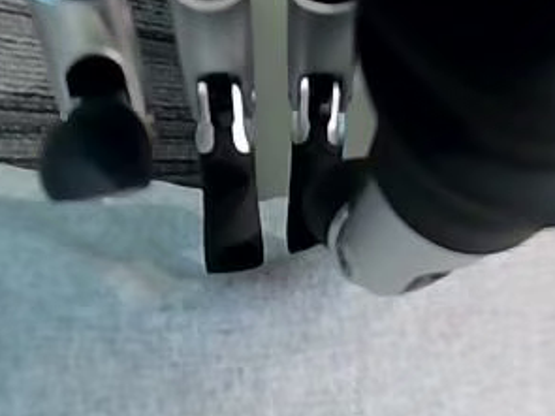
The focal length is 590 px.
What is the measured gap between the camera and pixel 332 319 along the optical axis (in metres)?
0.147

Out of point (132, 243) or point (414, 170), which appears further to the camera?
point (132, 243)

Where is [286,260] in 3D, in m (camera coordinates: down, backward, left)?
(0.014, -0.152, -0.002)

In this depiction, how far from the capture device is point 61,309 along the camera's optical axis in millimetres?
139

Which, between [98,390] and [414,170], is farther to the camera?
[98,390]

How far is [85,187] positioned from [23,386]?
5.2 cm

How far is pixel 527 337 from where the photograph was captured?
0.153 m

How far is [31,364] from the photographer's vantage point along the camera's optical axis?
132 millimetres

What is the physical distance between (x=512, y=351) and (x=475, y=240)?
8.6 centimetres

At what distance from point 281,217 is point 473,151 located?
0.102m

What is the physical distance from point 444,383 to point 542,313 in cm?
3.4

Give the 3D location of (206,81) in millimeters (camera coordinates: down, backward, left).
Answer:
(-29, -145, 17)

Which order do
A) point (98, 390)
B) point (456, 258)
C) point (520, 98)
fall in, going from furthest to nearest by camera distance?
point (98, 390), point (456, 258), point (520, 98)

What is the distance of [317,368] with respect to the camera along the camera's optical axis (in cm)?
14.2

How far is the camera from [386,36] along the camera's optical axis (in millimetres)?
63

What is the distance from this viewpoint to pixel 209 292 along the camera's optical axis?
145 millimetres

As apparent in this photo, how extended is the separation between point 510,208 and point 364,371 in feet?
0.281

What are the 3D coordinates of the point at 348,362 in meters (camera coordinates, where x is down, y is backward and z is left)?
(0.039, -0.144, -0.018)

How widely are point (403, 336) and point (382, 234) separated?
0.214 ft

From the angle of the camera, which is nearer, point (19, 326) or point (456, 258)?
point (456, 258)

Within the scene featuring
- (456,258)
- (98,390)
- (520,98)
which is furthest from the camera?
(98,390)

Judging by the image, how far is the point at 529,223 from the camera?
7.2 centimetres

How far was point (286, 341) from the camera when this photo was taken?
0.468 feet
